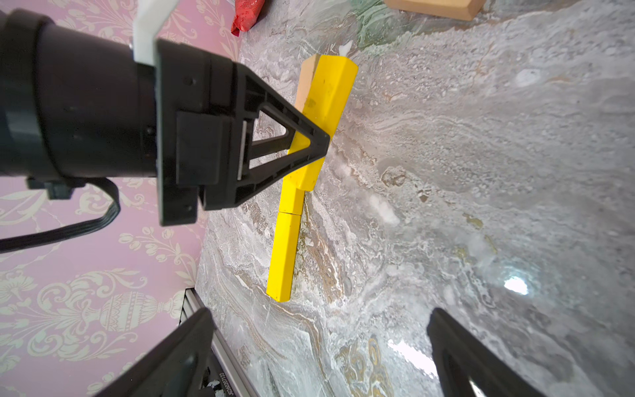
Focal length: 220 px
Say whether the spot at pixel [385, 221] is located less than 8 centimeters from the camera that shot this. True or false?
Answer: False
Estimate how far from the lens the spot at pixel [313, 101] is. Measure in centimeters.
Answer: Around 16.5 centimeters
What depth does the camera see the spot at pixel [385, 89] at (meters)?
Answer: Around 0.201 meters
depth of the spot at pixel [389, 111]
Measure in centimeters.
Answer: Around 19.4 centimeters
